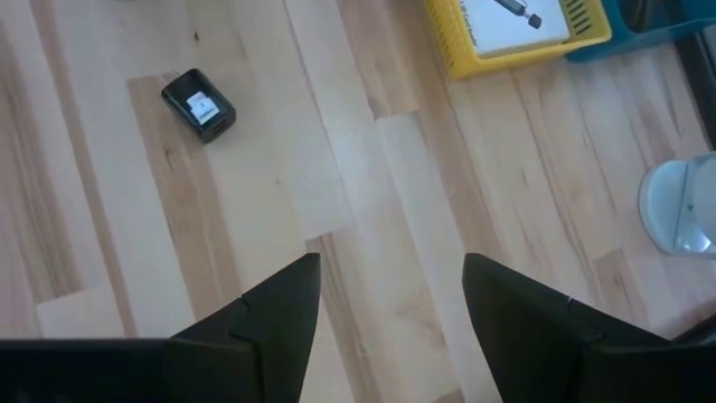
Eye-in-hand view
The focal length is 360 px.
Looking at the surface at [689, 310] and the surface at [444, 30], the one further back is the surface at [689, 310].
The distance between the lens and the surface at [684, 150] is 41.2 centimeters.
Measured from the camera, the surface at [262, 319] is 6.5 centimeters away.
